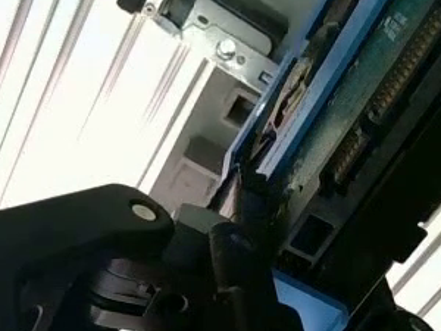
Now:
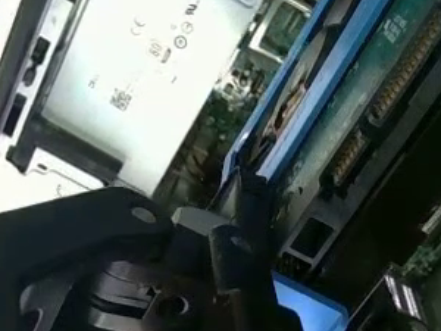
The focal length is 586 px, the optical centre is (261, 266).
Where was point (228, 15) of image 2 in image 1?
out of view
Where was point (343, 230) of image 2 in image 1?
moved
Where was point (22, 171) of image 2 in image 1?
[179, 26]
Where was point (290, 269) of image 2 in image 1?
moved
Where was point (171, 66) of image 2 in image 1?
out of view
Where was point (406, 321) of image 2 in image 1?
on the gripper
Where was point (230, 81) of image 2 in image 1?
out of view
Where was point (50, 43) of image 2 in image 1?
out of view
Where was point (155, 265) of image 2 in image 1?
on the gripper
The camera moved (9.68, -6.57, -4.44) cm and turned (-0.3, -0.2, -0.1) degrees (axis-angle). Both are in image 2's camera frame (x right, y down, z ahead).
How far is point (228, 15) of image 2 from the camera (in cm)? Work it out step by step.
Match in image 1: out of view, so can't triangulate
Depth by eye ≈ 29.4 cm
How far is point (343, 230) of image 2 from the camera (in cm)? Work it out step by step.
Match in image 1: it moved, so can't triangulate
Depth by eye ≈ 12.4 cm
